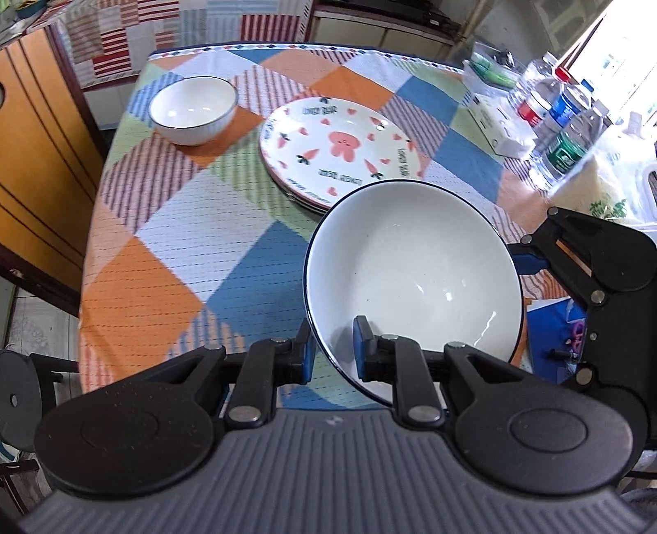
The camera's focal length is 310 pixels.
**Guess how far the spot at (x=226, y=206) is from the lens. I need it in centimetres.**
33.5

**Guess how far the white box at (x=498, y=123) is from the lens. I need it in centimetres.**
47.3

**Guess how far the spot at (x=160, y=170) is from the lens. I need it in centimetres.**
33.8

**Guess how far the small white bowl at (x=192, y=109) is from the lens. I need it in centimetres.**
35.9

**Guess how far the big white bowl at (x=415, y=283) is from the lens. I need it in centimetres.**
17.3

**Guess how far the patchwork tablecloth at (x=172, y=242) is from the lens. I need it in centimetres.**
30.0

